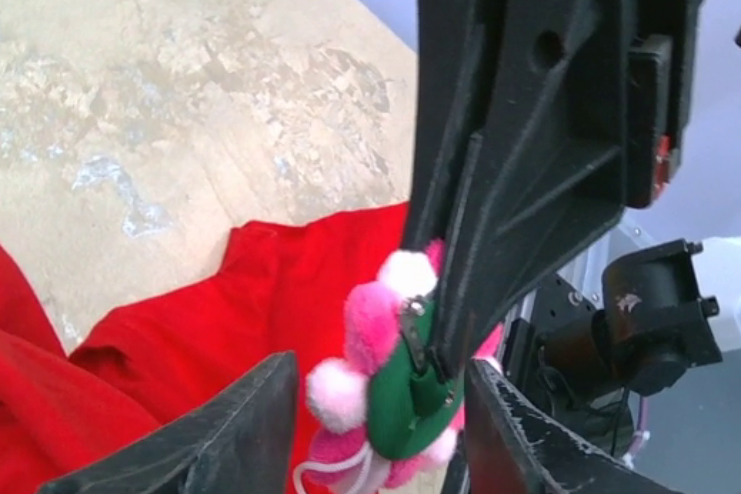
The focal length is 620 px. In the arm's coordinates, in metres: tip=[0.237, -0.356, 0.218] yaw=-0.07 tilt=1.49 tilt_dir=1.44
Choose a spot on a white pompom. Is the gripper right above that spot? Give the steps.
White pompom: pixel (337, 384)
Spot straight below the gripper: (380, 368)
Gap right in the image ~ -0.011 m
Gap up in the image ~ -0.008 m
Image right, in the arm's axes = (cos(yaw), sin(yaw)) = (cos(-0.07), sin(-0.07)) = (0.998, -0.070)
Image up, in the arm's axes = (-sin(yaw), cos(yaw)) = (0.070, 0.998)
Move = gap right * image right + gap up * image up = -0.011 * (0.998, -0.070) + (-0.008) * (0.070, 0.998) = (-0.012, -0.007) m
Target = tip + move = (0.237, -0.356) + (-0.012, -0.007) = (0.225, -0.363) m
Length of the move = sqrt((-0.012)**2 + (-0.007)**2) = 0.014 m
Lined up (within 0.02 m)? 0.014 < 0.02, so yes
